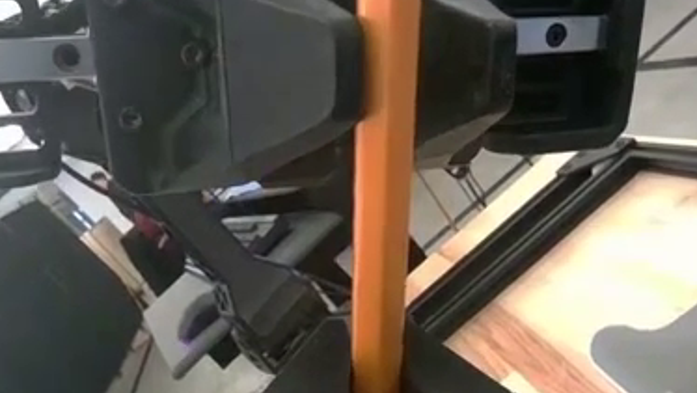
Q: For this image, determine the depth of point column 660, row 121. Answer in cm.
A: 257.2 cm
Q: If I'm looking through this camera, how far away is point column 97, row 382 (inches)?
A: 153.5 in
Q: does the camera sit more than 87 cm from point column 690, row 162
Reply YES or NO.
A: NO
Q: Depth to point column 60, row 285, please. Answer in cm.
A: 413.6 cm
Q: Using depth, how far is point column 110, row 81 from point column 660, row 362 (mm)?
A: 331 mm
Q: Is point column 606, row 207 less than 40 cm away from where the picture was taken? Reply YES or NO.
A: NO
